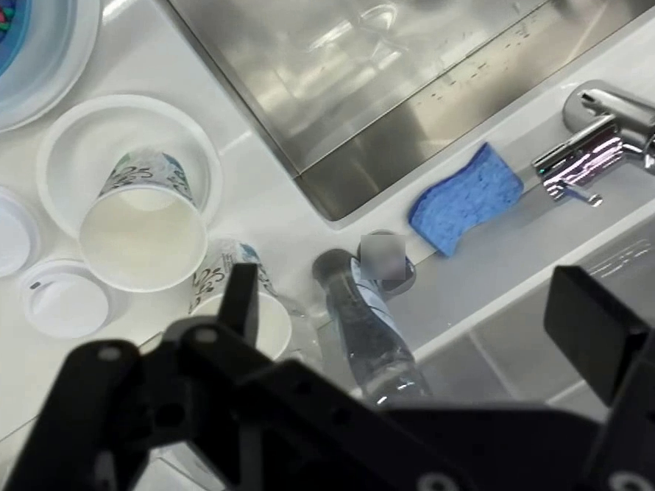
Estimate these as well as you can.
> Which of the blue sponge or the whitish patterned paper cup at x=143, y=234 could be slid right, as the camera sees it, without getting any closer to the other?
the blue sponge
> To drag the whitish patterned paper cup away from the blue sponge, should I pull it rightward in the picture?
no
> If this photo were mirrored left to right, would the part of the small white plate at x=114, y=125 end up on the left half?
no
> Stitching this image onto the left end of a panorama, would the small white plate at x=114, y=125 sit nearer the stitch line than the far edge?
no
